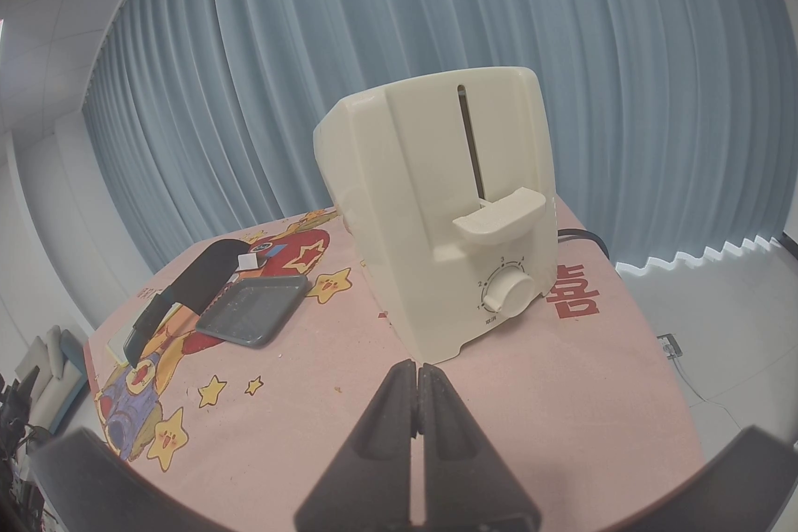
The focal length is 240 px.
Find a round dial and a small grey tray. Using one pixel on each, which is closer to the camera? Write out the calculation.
Round dial: pixel (511, 292), depth ≈ 13.2 cm
Small grey tray: pixel (253, 309), depth ≈ 25.4 cm
Depths: 13.2 < 25.4
Closer to the camera: round dial
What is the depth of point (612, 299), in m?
0.155
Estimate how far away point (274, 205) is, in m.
1.177
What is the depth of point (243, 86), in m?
0.855
